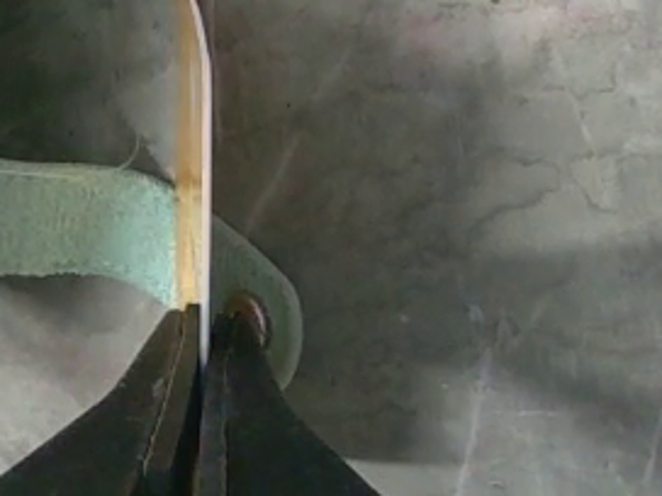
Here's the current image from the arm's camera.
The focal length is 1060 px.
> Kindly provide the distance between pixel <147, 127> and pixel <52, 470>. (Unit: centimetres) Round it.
roughly 9 cm
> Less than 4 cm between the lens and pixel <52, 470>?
no
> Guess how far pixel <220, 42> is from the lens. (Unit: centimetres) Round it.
I'd say 16 cm.
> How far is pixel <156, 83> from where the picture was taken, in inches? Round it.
Looks like 7 in.
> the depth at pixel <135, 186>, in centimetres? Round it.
The depth is 17 cm.
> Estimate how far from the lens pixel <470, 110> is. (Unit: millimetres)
About 136 mm from the camera.
